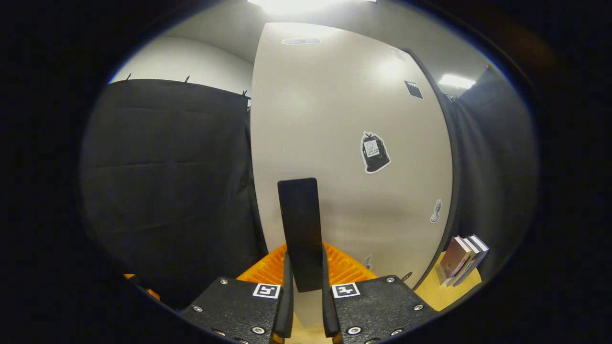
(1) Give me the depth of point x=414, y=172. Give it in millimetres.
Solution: about 150 millimetres
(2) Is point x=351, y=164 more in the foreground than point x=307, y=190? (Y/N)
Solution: N
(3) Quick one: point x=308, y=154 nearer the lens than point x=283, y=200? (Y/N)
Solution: N
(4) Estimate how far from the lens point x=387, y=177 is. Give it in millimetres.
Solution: about 154 millimetres
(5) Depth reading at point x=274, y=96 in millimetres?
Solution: about 153 millimetres
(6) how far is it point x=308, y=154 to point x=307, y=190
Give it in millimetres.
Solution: about 55 millimetres
